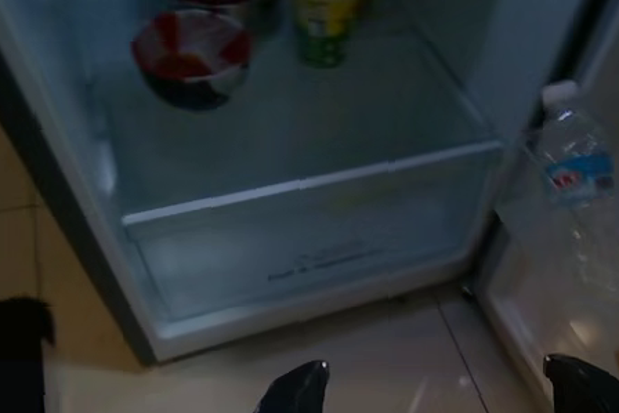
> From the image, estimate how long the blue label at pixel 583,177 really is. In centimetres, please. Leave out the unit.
4.8
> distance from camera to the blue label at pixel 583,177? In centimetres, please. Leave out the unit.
42.2
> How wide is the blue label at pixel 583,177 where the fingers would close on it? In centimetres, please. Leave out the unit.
3.3
